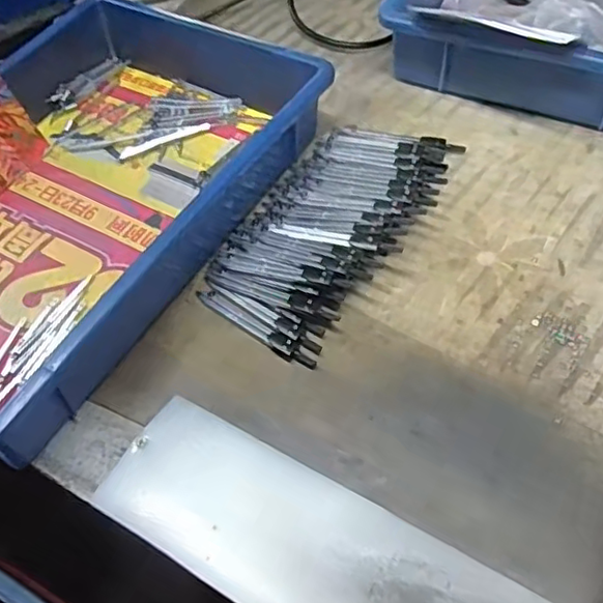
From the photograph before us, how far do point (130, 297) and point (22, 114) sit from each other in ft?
0.883

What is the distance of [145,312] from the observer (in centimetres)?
47.6

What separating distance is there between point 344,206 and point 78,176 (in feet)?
0.840

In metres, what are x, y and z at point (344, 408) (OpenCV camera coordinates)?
(0.028, 0.076, 0.455)

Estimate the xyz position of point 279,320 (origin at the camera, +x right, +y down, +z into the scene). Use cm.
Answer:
(-1.9, 1.6, 49.2)

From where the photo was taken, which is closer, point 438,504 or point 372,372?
point 438,504

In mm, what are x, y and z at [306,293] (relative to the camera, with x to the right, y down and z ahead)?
(2, -5, 496)

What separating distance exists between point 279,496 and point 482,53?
432 millimetres

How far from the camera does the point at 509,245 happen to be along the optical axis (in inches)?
21.15

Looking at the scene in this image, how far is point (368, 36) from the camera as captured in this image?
0.712m

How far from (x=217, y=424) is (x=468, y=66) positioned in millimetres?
406

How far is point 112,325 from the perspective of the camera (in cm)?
43.3

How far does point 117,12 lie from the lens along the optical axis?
25.65 inches

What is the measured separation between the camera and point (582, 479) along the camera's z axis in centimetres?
42.1

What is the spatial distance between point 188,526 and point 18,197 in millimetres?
354

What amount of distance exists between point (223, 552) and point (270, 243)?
0.239 meters

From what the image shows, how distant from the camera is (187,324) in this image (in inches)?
19.58

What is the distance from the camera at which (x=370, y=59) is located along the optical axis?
679 mm

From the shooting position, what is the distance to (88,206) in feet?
1.871
